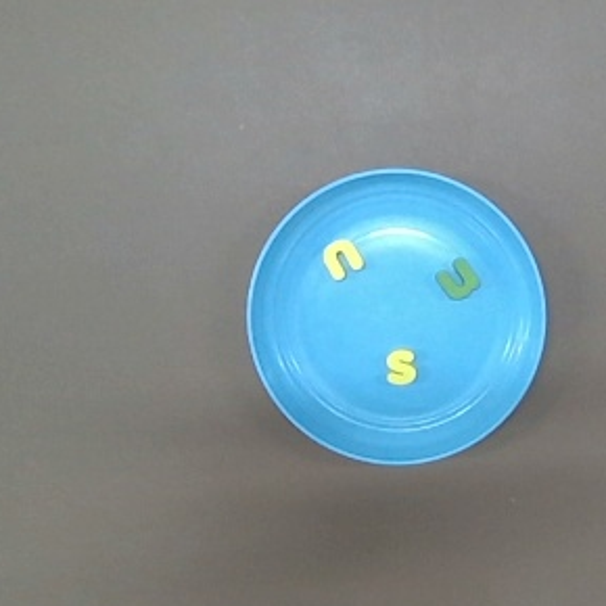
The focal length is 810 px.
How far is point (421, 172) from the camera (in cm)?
51.7
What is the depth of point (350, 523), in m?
0.580
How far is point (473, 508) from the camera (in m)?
0.581
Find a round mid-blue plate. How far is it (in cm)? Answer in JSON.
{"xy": [393, 291], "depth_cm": 55.0}
